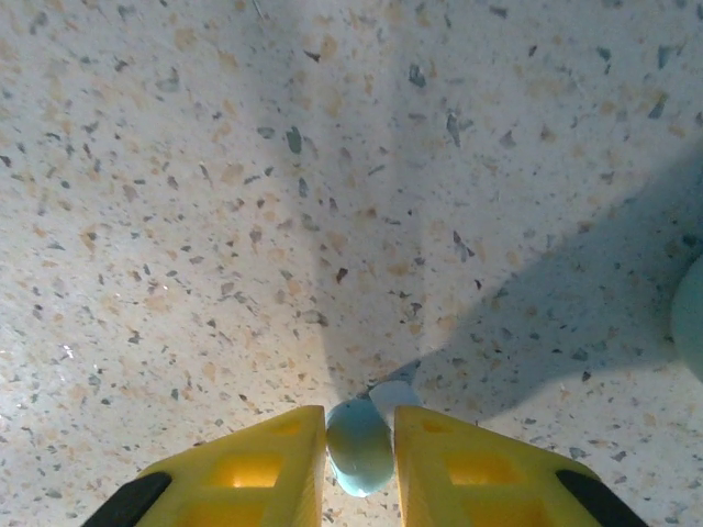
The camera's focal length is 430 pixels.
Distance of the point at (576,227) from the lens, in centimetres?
8.7 centimetres

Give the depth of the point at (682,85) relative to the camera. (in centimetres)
7.8 centimetres

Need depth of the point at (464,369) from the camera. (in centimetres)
9.8 centimetres

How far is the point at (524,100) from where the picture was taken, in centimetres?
8.1 centimetres

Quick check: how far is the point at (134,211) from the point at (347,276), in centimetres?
4.9 centimetres

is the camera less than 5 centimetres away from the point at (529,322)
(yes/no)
no

